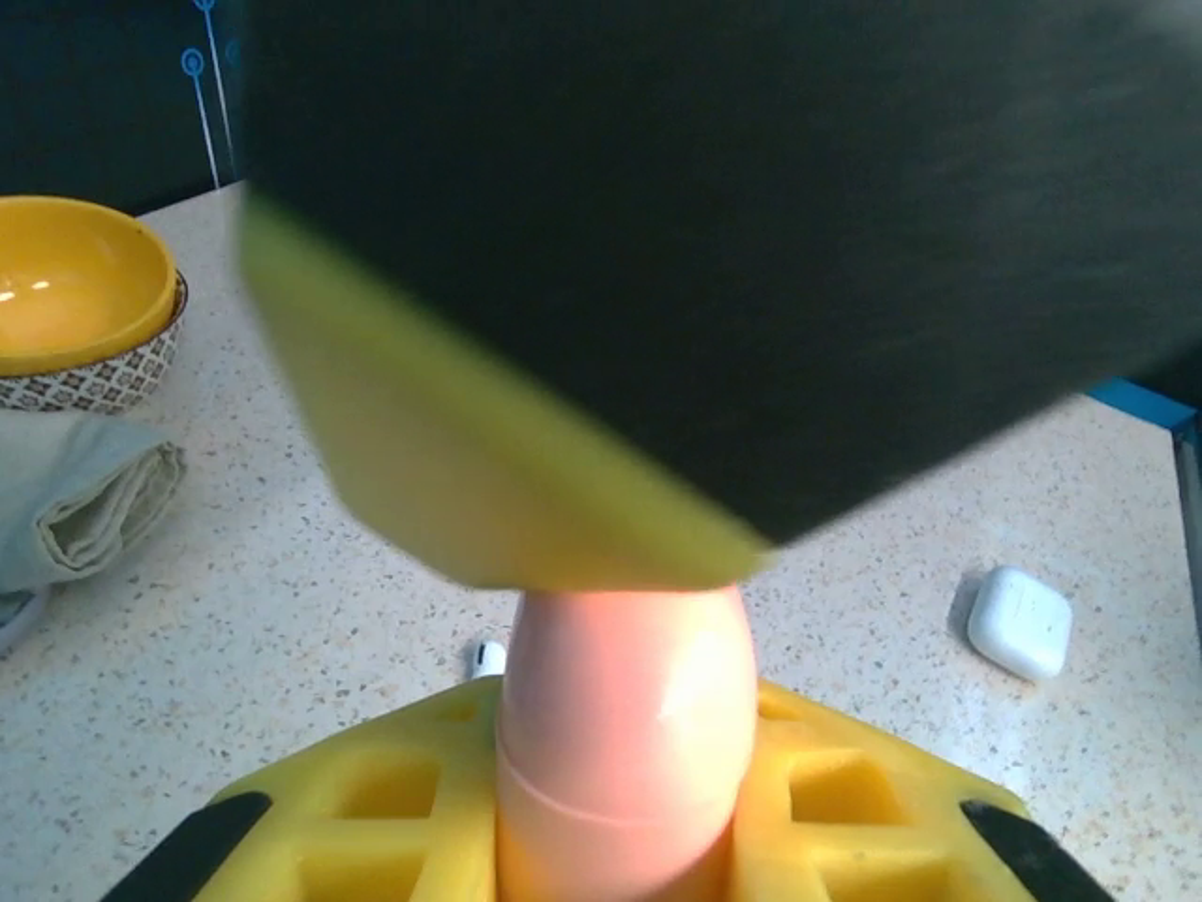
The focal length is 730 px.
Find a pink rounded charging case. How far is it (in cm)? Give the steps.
Position in the image: (628, 690)
Opposite edges: (498, 744), (752, 744)
Size in the image = 752 - 498 = 254 px
True size ≈ 2.1 cm
Distance = focal length × true size / size in the image = 730 × 2.1 / 254 = 6.0 cm
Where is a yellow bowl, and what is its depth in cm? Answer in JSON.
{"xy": [85, 271], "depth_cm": 36.5}
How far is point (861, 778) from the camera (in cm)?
6.5
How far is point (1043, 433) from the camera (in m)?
0.507
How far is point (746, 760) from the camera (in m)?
0.062
